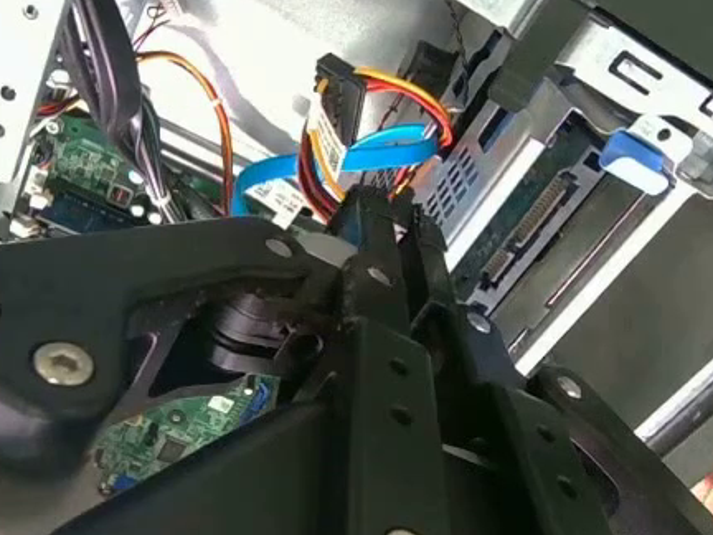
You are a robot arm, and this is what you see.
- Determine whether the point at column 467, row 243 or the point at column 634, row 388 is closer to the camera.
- I'd say the point at column 467, row 243.
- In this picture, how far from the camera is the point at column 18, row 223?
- Somewhere near 30.6 centimetres.
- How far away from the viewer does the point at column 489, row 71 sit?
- Approximately 23.3 centimetres.
